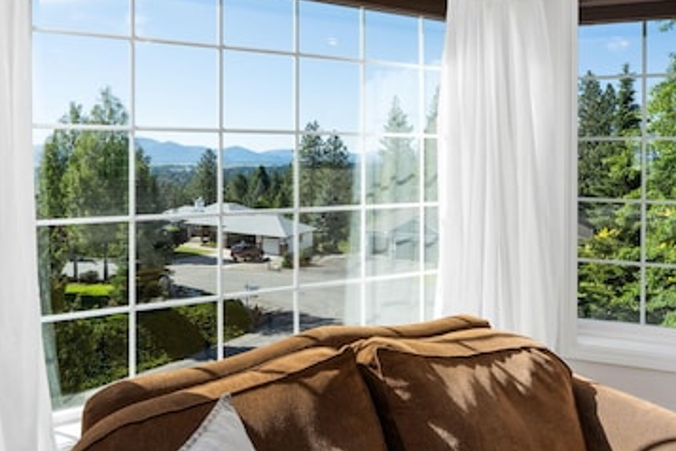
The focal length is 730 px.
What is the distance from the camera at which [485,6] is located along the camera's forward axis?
286cm

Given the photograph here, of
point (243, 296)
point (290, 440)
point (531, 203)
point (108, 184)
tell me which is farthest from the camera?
point (531, 203)

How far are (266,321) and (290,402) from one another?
1051mm

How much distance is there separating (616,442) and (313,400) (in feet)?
2.90

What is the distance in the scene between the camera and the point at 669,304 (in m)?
3.26

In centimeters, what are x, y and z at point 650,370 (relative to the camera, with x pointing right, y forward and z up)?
(128, 314, -59)

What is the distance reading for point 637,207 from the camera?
3281mm

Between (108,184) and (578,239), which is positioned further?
(578,239)

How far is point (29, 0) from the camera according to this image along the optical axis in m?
1.78

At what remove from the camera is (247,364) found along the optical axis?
1633mm

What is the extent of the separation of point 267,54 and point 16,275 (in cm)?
117

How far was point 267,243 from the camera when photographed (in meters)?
2.51

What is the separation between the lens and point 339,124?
8.87 ft

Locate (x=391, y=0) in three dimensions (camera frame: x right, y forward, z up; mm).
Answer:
(202, 2737, 860)

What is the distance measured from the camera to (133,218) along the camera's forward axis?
6.99ft

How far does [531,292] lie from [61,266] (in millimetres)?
1887

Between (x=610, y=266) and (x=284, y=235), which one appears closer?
(x=284, y=235)

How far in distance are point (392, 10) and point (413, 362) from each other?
1.54m

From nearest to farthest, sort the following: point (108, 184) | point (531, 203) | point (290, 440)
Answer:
point (290, 440) → point (108, 184) → point (531, 203)

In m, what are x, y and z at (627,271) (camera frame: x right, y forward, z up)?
(1.27, 3.33, -0.20)

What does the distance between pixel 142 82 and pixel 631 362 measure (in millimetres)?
2307

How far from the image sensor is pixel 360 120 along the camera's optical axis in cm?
277

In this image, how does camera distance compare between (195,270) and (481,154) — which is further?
(481,154)
